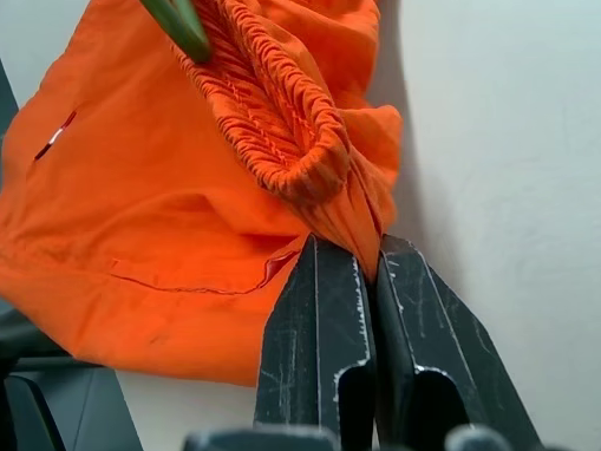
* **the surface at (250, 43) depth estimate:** 90 mm
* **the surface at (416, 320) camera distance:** 64 mm
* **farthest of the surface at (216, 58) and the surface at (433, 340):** the surface at (216, 58)
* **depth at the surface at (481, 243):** 186 mm
